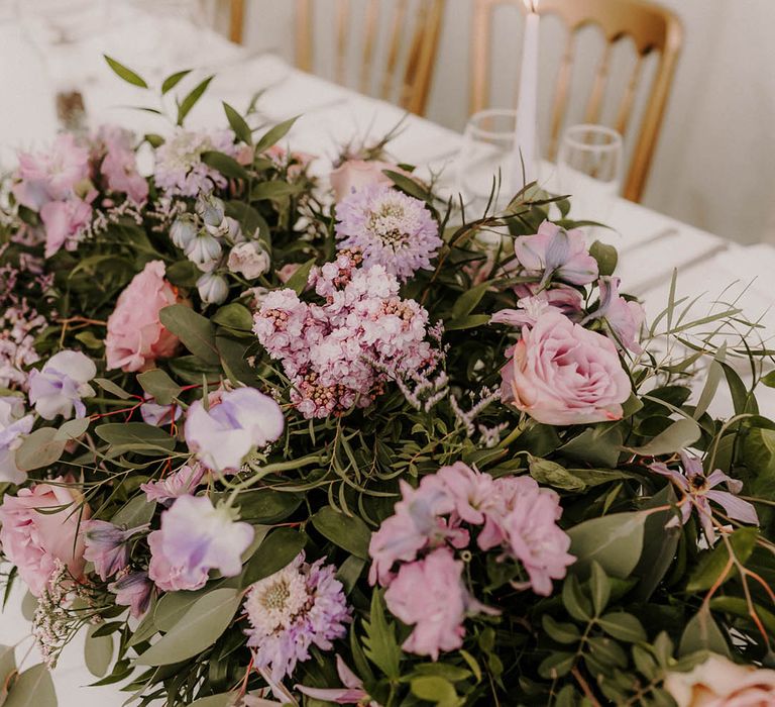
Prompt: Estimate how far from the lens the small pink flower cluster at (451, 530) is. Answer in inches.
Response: Seen from the camera, the small pink flower cluster at (451, 530) lies at a depth of 21.1 inches.

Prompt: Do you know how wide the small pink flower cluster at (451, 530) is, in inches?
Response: The small pink flower cluster at (451, 530) is roughly 3.7 inches across.

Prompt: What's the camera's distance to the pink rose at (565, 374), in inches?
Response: Relative to the camera, the pink rose at (565, 374) sits at a depth of 23.1 inches.

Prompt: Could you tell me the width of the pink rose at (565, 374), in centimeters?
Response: The breadth of the pink rose at (565, 374) is about 6.6 centimeters.

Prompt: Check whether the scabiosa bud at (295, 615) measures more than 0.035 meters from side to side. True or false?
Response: True

